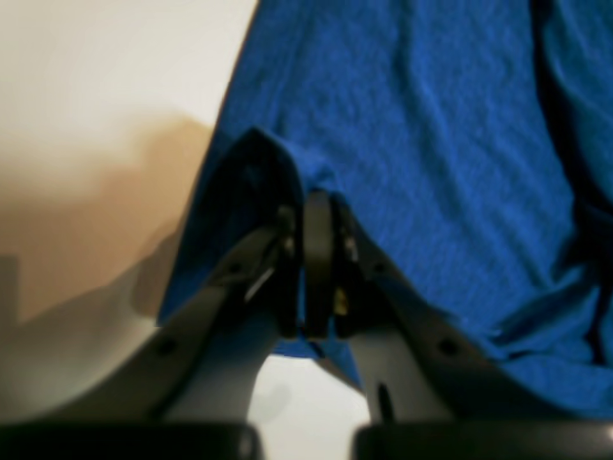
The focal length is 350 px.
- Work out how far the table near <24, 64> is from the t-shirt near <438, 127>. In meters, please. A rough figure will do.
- 0.17 m.
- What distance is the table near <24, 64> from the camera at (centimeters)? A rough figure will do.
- 12 cm.
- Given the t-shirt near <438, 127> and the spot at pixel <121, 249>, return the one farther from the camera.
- The t-shirt near <438, 127>.
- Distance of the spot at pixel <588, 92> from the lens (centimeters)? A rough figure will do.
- 20 cm.
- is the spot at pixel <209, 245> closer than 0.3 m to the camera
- Yes.
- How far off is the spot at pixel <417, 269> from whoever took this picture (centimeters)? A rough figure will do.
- 17 cm.
